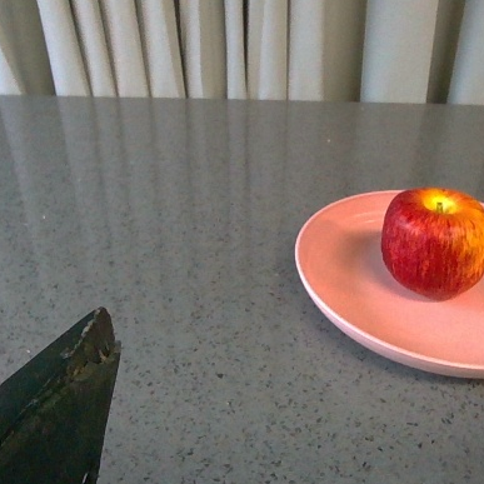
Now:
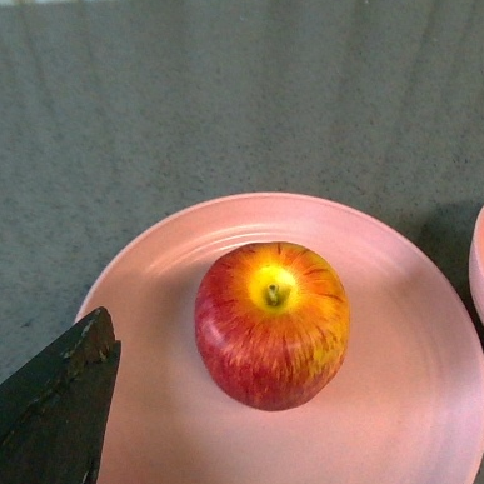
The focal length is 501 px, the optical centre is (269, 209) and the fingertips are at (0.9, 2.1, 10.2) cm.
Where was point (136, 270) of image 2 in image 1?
[334, 221]
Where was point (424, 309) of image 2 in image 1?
out of view
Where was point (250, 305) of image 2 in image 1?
[425, 207]
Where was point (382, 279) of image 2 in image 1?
out of view
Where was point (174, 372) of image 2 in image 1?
[359, 277]
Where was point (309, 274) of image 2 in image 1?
[464, 199]
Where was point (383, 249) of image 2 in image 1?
out of view
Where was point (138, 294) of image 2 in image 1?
[335, 235]
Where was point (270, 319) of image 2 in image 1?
[438, 213]
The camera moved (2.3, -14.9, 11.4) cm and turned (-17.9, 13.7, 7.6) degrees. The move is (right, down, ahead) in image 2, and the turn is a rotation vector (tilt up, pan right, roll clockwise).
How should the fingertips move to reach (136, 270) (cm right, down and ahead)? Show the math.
In image 1: (334, 221)
Lens distortion: small
Corrected for the turn = (334, 221) rotated by (17.9, -13.7, -7.6) degrees = (203, 59)
Shift in y = 59 − 270 = -211 px
Pixels from centre = 59 − 209 = -150 px
Depth = (focal length × move down − pixels from centre × move ahead) ÷ shift = (501 × (-14.9) − (-150) × 11.4) ÷ (-211) = (-7464.9 − (-1710)) ÷ (-211) = -5754.9 ÷ (-211) = 27.3 cm
Right of the camera = (x − centre x) × depth ÷ focal length = (136 − 269) × 27.3 ÷ 501 = -7.2 cm
Down from the camera = (y − centre y) × depth ÷ focal length = (270 − 209) × 27.3 ÷ 501 = 3.3 cm
Offset = (right, down, depth) − fingertips = (-7.2, 3.3, 27.3) − (0.9, 2.1, 10.2) = (-8.1, 1.2, 17.1) cm
Between the fingers? no
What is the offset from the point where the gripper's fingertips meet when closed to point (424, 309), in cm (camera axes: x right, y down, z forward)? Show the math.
In image 1: out of view, so can't triangulate
Estimated depth ≈ 26.6 cm
Right of the camera = (x − centre x) × depth ÷ focal length = (424 − 269) × 26.6 ÷ 501 = 8.2 cm
Down from the camera = (y − centre y) × depth ÷ focal length = (309 − 209) × 26.6 ÷ 501 = 5.3 cm
Offset = (right, down, depth) − fingertips = (8.2, 5.3, 26.6) − (0.9, 2.1, 10.2) = (7.3, 3.2, 16.4) cm
Between the fingers? no
